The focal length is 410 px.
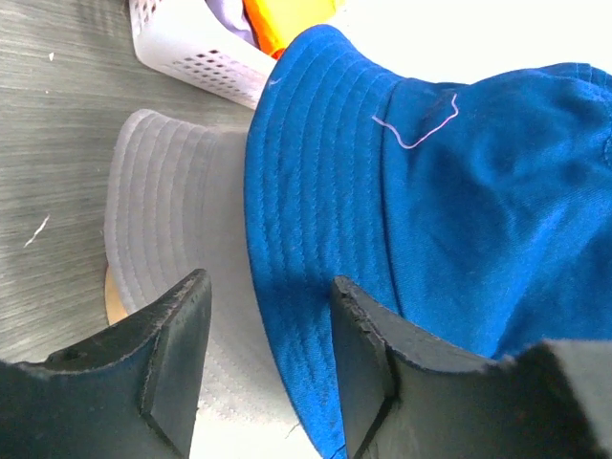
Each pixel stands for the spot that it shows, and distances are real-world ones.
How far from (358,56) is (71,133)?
197 millimetres

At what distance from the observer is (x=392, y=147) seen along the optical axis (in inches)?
6.40

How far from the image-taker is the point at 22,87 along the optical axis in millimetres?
247

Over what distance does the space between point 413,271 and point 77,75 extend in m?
0.271

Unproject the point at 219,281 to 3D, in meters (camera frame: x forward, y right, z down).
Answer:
(0.179, -0.038, 0.023)

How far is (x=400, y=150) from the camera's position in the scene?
0.532ft

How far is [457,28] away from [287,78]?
0.690 meters

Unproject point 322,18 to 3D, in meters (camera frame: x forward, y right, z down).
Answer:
(0.442, 0.017, -0.225)

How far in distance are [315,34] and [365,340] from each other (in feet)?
0.526

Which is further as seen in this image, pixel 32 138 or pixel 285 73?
pixel 32 138

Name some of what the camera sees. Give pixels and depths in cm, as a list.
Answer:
- blue brim (299, 220): 15.6 cm

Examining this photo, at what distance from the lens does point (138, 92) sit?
0.326m

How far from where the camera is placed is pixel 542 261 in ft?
0.490

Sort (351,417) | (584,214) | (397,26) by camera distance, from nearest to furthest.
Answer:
(351,417), (584,214), (397,26)

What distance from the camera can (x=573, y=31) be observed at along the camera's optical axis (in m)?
0.671

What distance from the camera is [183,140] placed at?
0.647 ft

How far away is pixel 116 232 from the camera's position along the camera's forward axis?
203 millimetres

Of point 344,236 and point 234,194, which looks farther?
point 234,194
